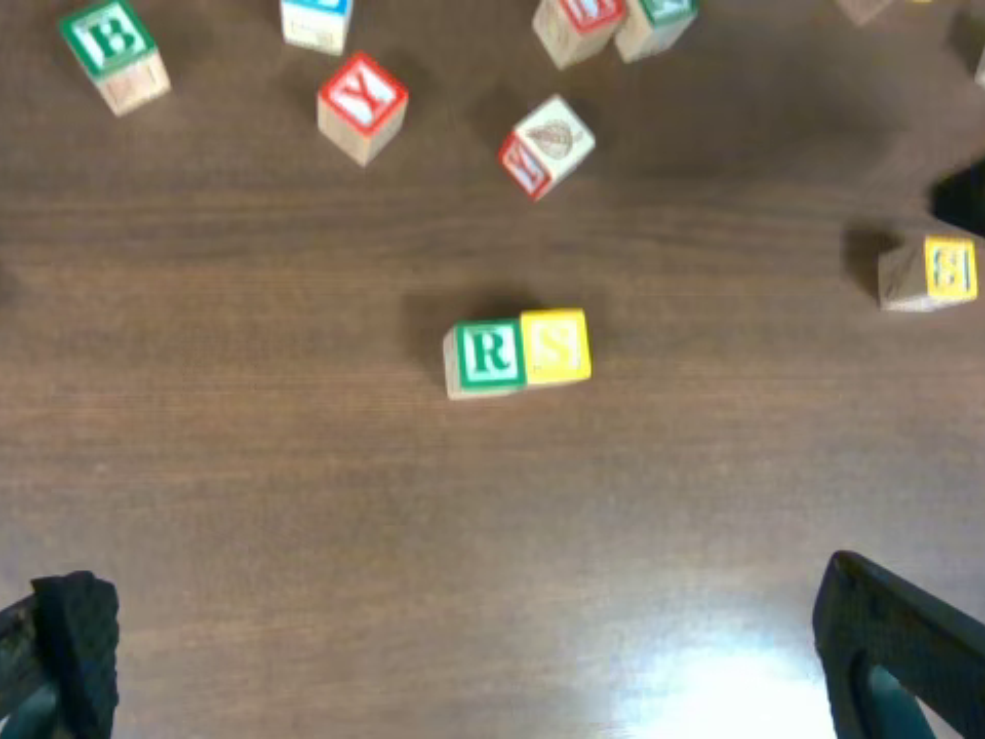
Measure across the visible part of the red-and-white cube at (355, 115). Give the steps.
Real span ≈ 4.0 cm
Edge pixels: (332, 141), (390, 77)
Span in pixels = √((390 − 332)² + (141 − 77)²) = 86 px
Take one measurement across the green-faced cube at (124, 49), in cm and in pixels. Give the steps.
Real span ≈ 3.1 cm
Edge pixels: (86, 73), (149, 34)
Span in pixels = √((149 − 86)² + (73 − 34)²) = 74 px
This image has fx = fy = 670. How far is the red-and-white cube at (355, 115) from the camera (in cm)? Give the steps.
Distance = focal length × real span ÷ span in pixels = 670 × 4.0 ÷ 86 = 31.2 cm
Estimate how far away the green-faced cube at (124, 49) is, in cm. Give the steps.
Distance = focal length × real span ÷ span in pixels = 670 × 3.1 ÷ 74 = 28.1 cm
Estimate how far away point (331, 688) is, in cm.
29.2
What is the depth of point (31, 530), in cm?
28.0
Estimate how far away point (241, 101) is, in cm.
32.1
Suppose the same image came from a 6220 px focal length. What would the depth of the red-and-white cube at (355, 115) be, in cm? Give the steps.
Distance = focal length × real span ÷ span in pixels = 6220 × 4.0 ÷ 86 = 289.3 cm
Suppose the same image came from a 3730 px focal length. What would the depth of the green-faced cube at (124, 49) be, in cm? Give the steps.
Distance = focal length × real span ÷ span in pixels = 3730 × 3.1 ÷ 74 = 156.3 cm
